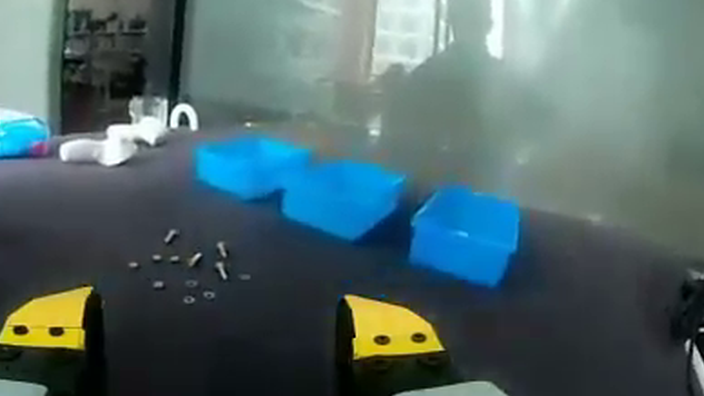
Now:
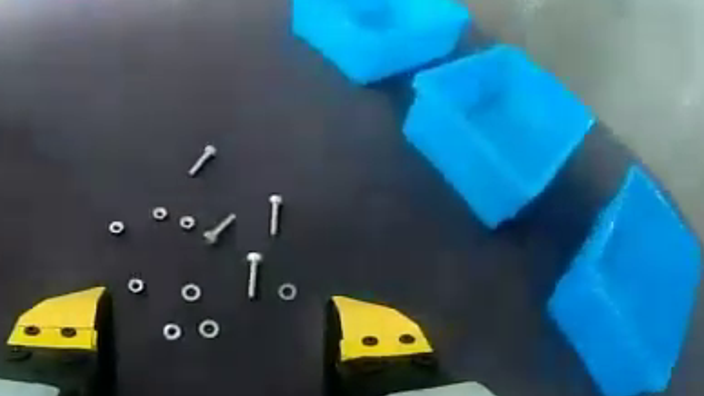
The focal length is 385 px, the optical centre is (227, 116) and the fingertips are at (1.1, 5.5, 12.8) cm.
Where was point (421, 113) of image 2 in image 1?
[290, 196]
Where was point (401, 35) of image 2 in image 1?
[272, 165]
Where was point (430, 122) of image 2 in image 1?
[297, 198]
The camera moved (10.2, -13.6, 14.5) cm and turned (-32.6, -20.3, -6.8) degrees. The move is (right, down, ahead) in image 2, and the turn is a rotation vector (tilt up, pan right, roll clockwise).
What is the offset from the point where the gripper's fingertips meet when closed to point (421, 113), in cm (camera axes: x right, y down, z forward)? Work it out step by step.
Same point in image 1: (290, 196)
Lens distortion: significant, but it mostly cancels in the depth
Corrected for the turn = (290, 196) rotated by (32.6, 20.3, 6.8) degrees = (458, -19)
Disparity in y = -19 - 113 = -132 px
Pixels from centre = -19 - 116 = -135 px
Depth = (focal length × move down - pixels from centre × move ahead) / disparity = (385 × (-13.6) - (-135) × 14.5) / (-132) = (-5236 - (-1957.5)) / (-132) = -3278.5 / (-132) = 24.8 cm
Right of the camera ≈ 13.7 cm
Down from the camera ≈ -0.2 cm
From the fingertips = (right, down, depth) - fingertips = (13.7, -0.2, 24.8) - (1.1, 5.5, 12.8) = (12.6, -5.7, 12.0) cm
Between the fingers? no
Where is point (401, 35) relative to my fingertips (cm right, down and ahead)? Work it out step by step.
Same point in image 1: (272, 165)
Lens distortion: too large to triangulate
Depth ≈ 30.0 cm
Right of the camera ≈ 14.9 cm
Down from the camera ≈ -6.9 cm
From the fingertips = (right, down, depth) - fingertips = (14.9, -6.9, 30.0) - (1.1, 5.5, 12.8) = (13.8, -12.4, 17.2) cm
Between the fingers? no
